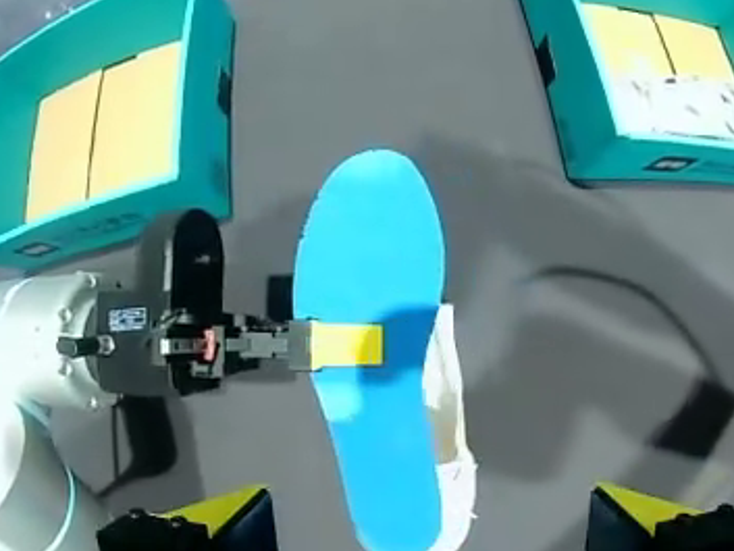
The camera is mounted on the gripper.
Operator: please estimate depth for the insole at 373,242
[inches]
Robot: From the lens, the insole at 373,242 is about 10.1 inches away.
Operator: How far does the shoe at 458,431 lie from the point of view of this shot (inches)?
Robot: The camera sees the shoe at 458,431 at a depth of 14.0 inches.
Operator: What depth would a depth sensor at the camera report for the surface at 231,260 (inches)?
Robot: The z-distance from the camera to the surface at 231,260 is 19.6 inches.
Operator: The surface at 533,267 and the surface at 333,254: which is further from the camera?
Robot: Measured from the camera, the farther of the surface at 533,267 and the surface at 333,254 is the surface at 533,267.
Operator: Please tell me the depth of the surface at 312,281 as seen from the camera. [inches]
Robot: Relative to the camera, the surface at 312,281 sits at a depth of 10.1 inches.
Operator: Along the viewing direction, how far away is the surface at 691,7 (inches)?
Robot: From where the picture was taken, the surface at 691,7 is about 17.6 inches away.
Operator: Give me the range from the camera to the surface at 121,483. [inches]
Robot: From where the picture was taken, the surface at 121,483 is about 19.0 inches away.
